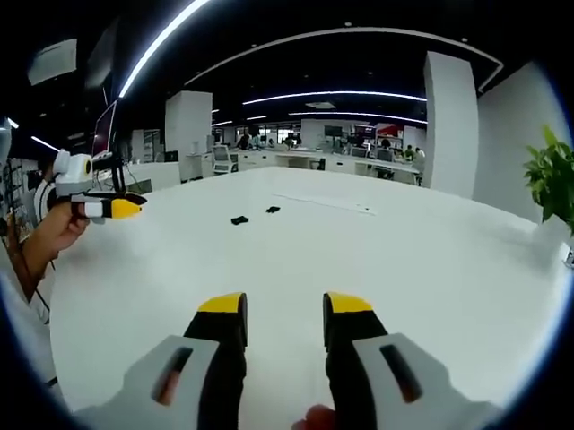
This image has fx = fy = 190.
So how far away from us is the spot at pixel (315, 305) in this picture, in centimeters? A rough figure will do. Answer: The spot at pixel (315, 305) sits about 17 centimeters away.
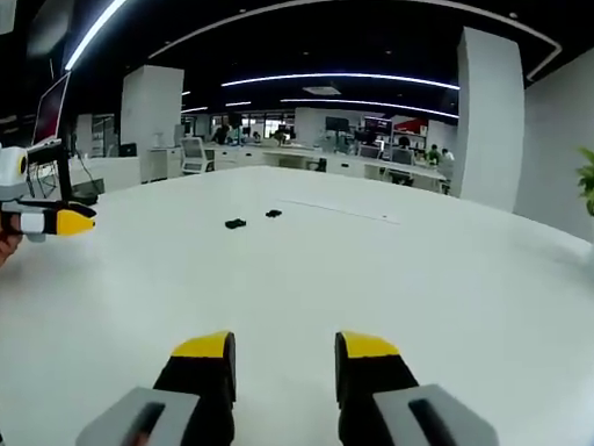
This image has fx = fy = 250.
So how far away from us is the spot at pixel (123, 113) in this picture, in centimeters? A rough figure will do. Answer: The spot at pixel (123, 113) sits about 384 centimeters away.
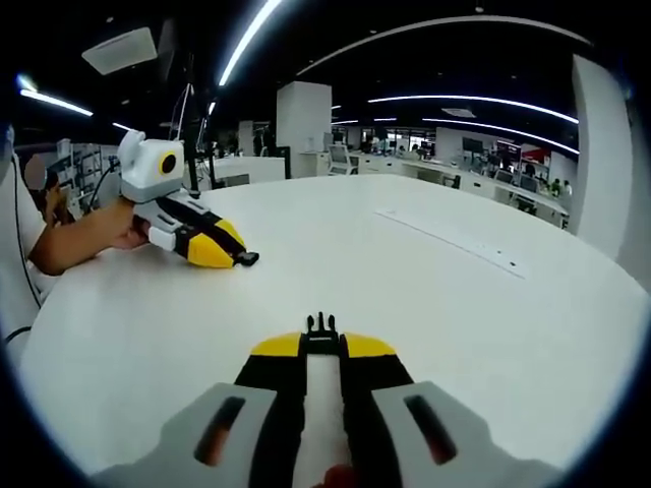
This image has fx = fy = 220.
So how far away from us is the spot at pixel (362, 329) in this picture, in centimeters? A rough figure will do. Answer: The spot at pixel (362, 329) sits about 14 centimeters away.
